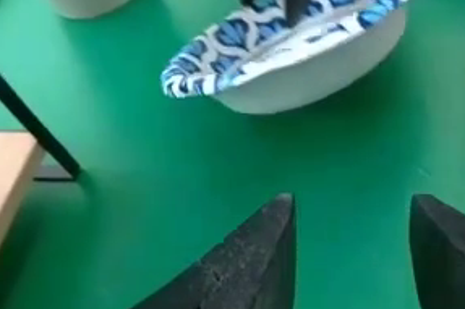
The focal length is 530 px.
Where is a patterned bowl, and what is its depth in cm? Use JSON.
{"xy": [266, 65], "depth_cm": 28.0}
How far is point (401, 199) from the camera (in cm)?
30.5
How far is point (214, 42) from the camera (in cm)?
35.8
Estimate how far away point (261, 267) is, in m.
0.072
